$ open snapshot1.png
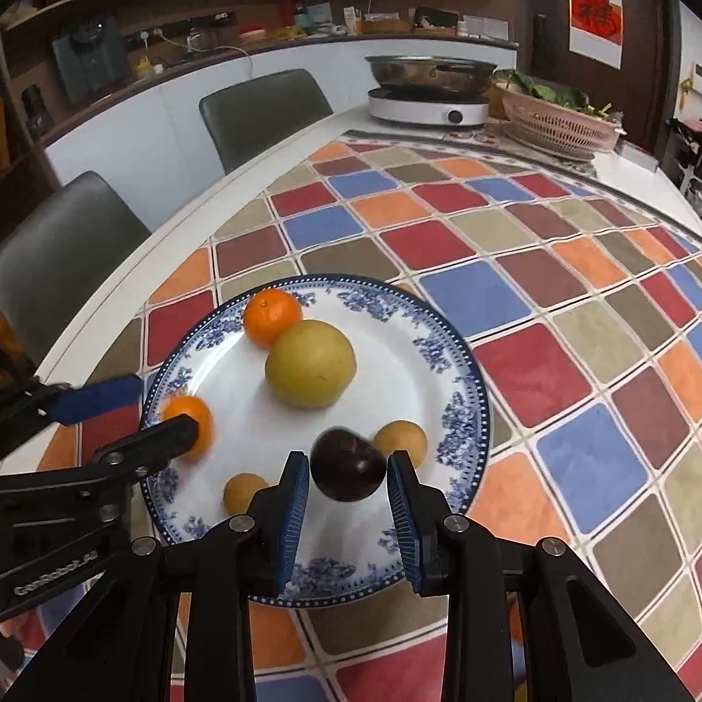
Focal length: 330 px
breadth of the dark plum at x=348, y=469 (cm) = 2.9
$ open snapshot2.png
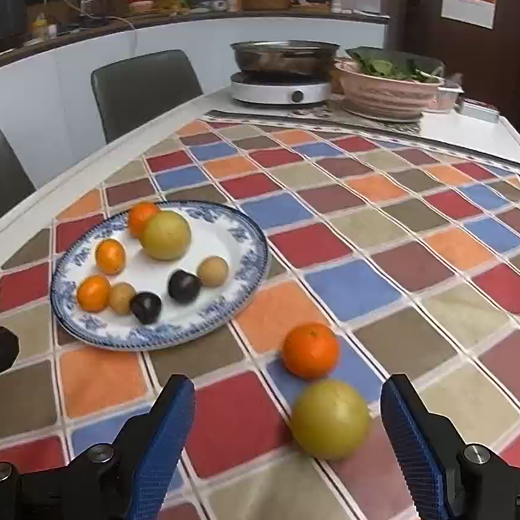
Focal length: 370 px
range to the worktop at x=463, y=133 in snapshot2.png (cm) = 73.5
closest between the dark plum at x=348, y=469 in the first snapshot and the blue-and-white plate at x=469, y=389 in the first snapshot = dark plum
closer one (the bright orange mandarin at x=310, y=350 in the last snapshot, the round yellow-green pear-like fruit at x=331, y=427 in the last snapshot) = round yellow-green pear-like fruit
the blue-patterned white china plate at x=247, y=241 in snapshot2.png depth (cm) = 36.4
